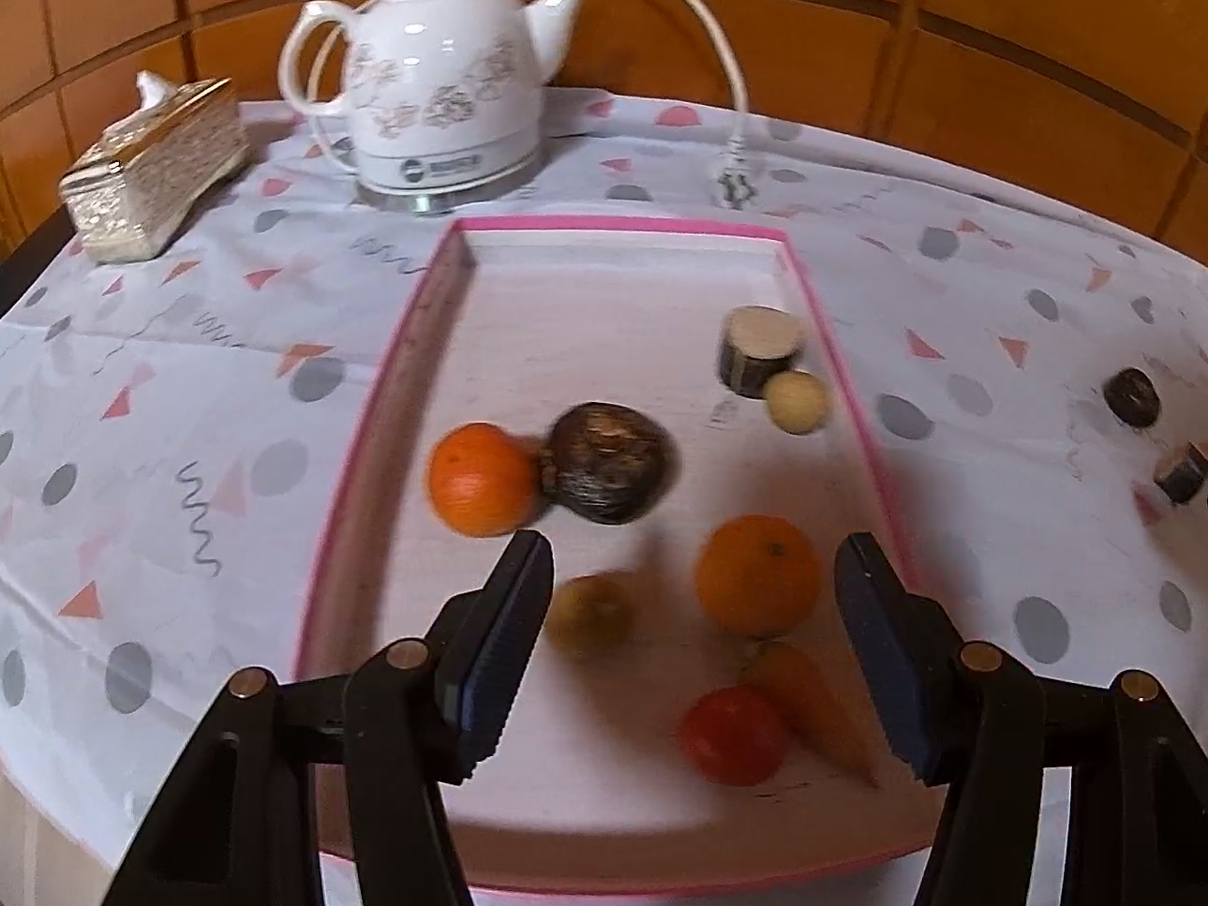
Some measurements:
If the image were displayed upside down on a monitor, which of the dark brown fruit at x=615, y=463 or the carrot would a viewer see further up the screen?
The carrot
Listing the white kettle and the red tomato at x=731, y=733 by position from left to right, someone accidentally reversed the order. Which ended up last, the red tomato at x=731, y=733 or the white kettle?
The white kettle
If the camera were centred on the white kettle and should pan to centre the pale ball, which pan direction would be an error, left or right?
Left
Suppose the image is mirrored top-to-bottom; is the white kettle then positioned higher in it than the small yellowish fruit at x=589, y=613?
No
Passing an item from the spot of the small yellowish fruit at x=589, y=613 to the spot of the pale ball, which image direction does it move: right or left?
Right
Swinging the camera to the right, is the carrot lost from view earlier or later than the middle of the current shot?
Later
